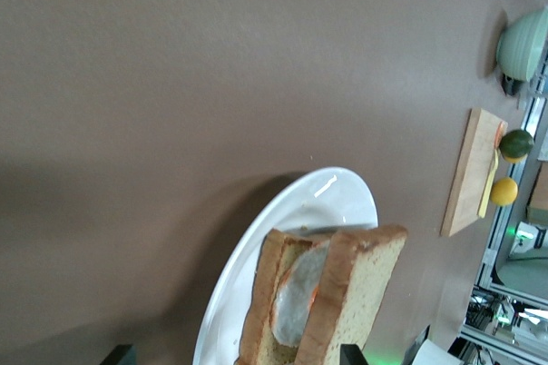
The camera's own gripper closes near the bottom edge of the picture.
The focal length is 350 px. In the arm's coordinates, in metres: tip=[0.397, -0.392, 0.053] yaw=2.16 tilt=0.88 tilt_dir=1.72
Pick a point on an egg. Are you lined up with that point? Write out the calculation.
Egg: pixel (298, 285)
Spot straight below the gripper: (206, 329)
Offset right in the picture ~ 0.079 m
Offset up in the picture ~ -0.015 m, ignoring height (the point only appears above the landing spot because of the viewpoint)
Picture right, in the arm's axes = (cos(yaw), sin(yaw)) = (cos(2.16), sin(2.16)) = (-0.556, 0.831)
Picture up, in the arm's axes = (-sin(yaw), cos(yaw)) = (-0.831, -0.556)
Move = offset right * picture right + offset up * picture up = 0.079 * (-0.556, 0.831) + (-0.015) * (-0.831, -0.556) = (-0.031, 0.074) m
Target = tip + move = (0.397, -0.392) + (-0.031, 0.074) = (0.366, -0.318) m
Length of the move = sqrt((-0.031)**2 + 0.074**2) = 0.080 m
Lined up (within 0.02 m)? 0.080 >= 0.02, so no
